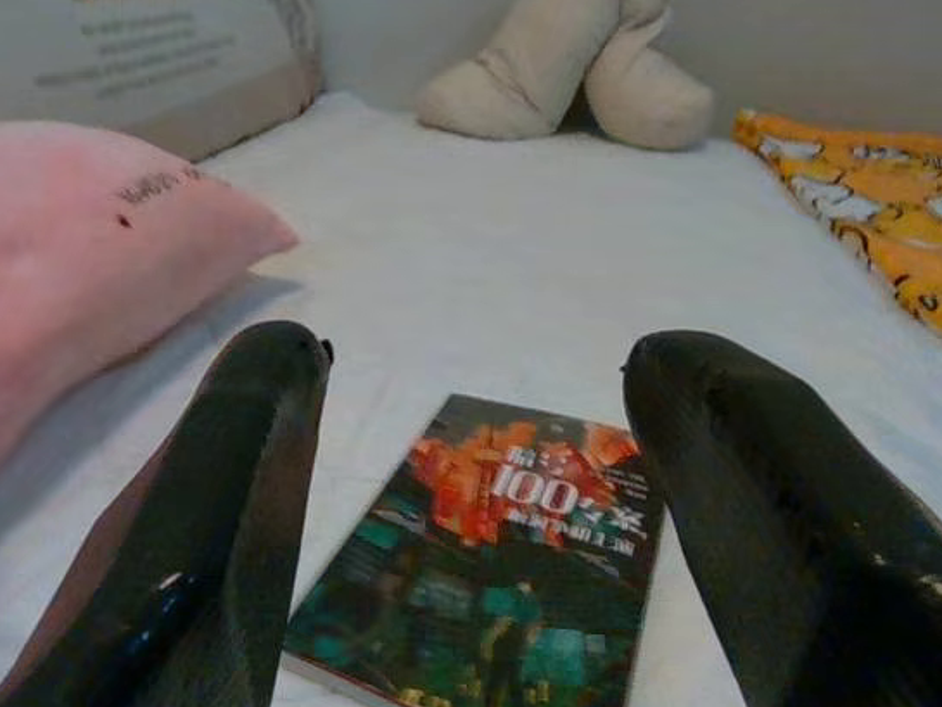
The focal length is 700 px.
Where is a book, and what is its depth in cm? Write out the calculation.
Pixel: (495, 567)
Opposite edges: (352, 534), (644, 596)
Span in the image = √((644 − 352)² + (596 − 534)²) = 299 px
Physical span ≈ 14.0 cm
Distance from the camera = focal length × physical span ÷ span in the image = 700 × 14.0 ÷ 299 = 32.8 cm
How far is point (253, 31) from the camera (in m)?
1.051
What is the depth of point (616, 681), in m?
0.285
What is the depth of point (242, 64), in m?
1.011
